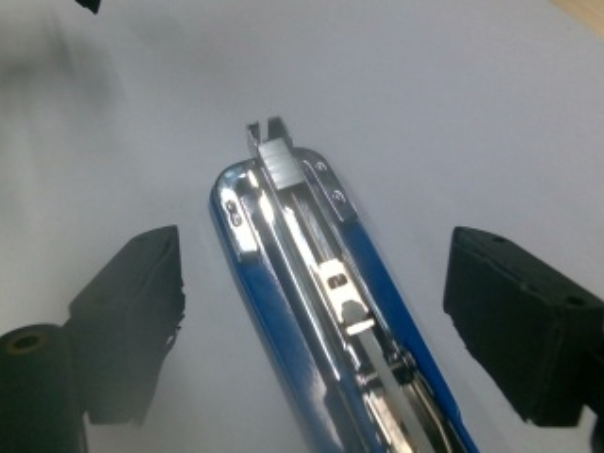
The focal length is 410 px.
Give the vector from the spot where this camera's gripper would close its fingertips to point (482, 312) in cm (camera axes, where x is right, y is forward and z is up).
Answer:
(3.5, -2.8, -1.1)

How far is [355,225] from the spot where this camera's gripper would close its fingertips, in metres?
0.06

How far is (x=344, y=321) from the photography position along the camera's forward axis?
0.13 metres

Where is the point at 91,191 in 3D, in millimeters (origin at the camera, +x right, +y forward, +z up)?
(-103, 195, 17)

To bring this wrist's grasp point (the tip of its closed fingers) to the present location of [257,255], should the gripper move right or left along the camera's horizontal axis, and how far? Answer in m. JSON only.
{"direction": "left", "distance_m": 0.019}

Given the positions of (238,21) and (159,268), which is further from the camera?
(238,21)

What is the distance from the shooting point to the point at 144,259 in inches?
3.11

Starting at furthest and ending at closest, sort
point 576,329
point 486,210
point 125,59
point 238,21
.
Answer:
point 238,21 → point 125,59 → point 486,210 → point 576,329

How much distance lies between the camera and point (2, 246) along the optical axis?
0.18 m

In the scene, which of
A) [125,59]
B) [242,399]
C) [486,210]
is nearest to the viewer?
[242,399]

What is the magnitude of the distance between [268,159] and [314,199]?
0.97 inches

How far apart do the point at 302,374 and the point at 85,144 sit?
0.17 m

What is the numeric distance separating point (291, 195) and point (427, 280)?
0.07m

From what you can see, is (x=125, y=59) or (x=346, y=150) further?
(x=125, y=59)

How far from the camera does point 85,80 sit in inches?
9.53

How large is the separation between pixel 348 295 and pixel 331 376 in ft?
0.09

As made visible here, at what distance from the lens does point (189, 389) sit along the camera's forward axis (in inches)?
5.77

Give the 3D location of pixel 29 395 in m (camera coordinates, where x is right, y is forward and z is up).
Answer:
(-0.036, 0.051, -0.022)

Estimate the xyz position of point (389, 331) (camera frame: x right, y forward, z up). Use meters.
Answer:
(0.027, 0.129, -0.033)

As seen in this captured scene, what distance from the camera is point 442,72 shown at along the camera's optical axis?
0.823 feet

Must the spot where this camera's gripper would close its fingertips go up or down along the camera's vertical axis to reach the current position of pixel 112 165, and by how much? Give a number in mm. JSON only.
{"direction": "up", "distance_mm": 38}

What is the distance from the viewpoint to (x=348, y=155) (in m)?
0.21

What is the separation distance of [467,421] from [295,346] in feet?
0.21

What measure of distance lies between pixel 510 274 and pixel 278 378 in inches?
3.85

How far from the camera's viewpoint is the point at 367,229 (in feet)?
0.61

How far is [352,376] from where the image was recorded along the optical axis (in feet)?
0.40

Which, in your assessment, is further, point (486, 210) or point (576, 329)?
point (486, 210)
